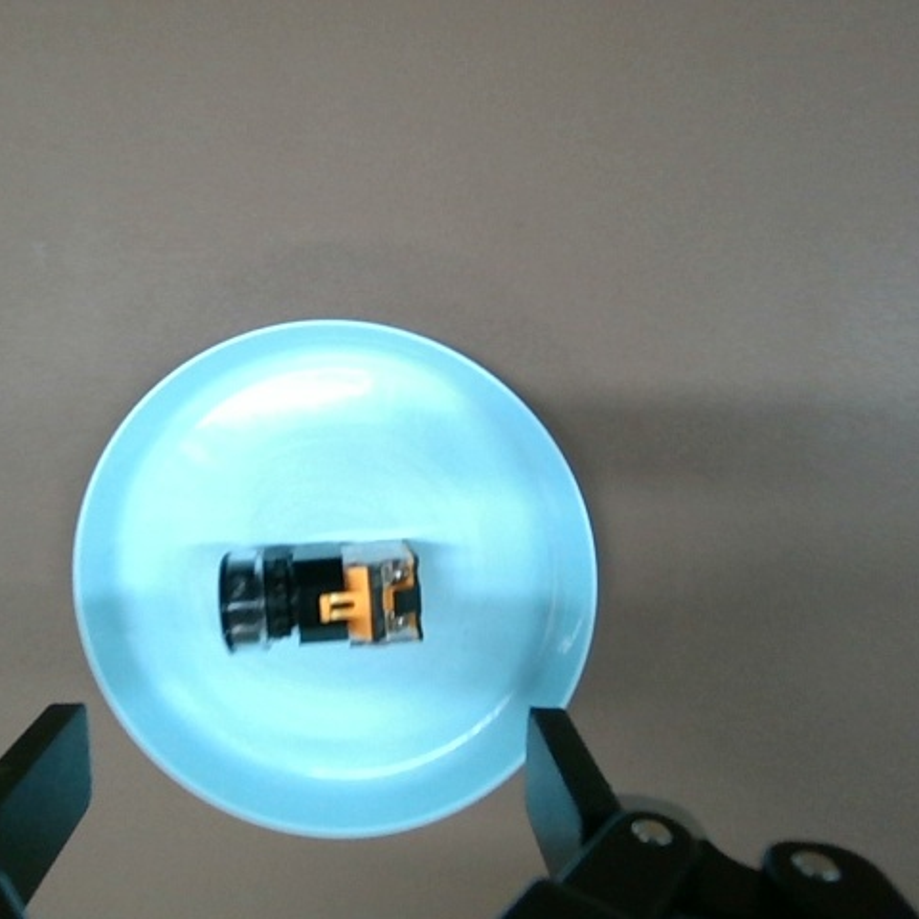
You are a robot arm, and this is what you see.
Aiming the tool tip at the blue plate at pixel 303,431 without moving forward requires 8 mm left and 66 mm up.
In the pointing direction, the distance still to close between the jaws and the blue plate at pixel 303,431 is 110 mm.
